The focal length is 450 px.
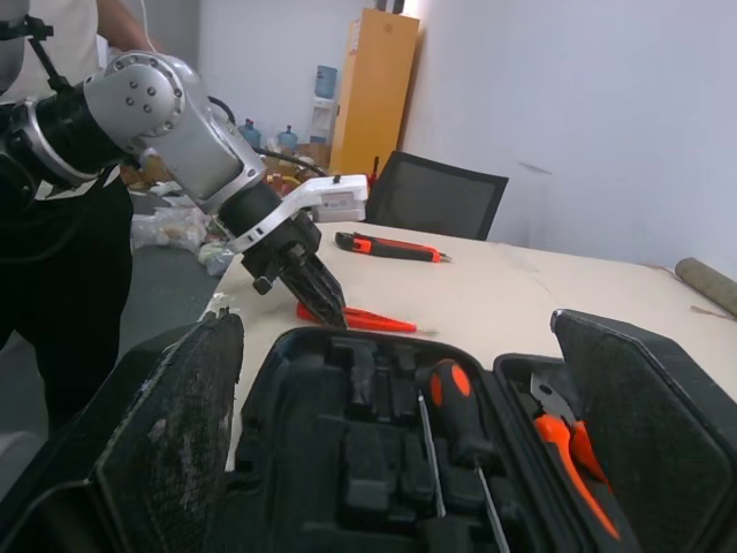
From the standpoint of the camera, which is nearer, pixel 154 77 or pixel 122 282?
pixel 154 77

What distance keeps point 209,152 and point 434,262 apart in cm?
35.8

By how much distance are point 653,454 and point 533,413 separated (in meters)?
0.220

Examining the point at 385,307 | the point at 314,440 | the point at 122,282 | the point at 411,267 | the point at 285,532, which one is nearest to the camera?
the point at 285,532

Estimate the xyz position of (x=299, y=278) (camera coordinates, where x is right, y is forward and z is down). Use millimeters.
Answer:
(-50, 344, 1)

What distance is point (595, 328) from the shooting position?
84 millimetres

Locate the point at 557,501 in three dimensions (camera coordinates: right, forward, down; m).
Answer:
(0.091, 0.207, 0.105)

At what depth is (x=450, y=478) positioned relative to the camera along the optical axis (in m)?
0.213

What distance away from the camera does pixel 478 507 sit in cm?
20.2

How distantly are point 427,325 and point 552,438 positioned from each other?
17.8cm

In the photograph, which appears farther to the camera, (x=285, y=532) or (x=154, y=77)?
(x=154, y=77)

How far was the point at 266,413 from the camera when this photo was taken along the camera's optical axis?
0.772 feet

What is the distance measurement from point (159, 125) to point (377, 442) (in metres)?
0.236

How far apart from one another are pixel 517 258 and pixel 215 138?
0.505 metres

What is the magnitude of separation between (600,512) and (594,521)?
11 millimetres

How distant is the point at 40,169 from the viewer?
29.3 centimetres

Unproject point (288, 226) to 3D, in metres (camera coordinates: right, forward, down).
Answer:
(-0.057, 0.333, -0.037)

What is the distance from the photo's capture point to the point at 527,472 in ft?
0.718

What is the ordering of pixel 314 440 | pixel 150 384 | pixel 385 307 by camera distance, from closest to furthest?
1. pixel 150 384
2. pixel 314 440
3. pixel 385 307

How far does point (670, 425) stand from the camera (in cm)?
6.3

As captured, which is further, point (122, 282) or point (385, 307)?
point (122, 282)

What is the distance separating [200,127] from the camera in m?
0.296

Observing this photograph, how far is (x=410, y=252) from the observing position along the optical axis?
586 millimetres
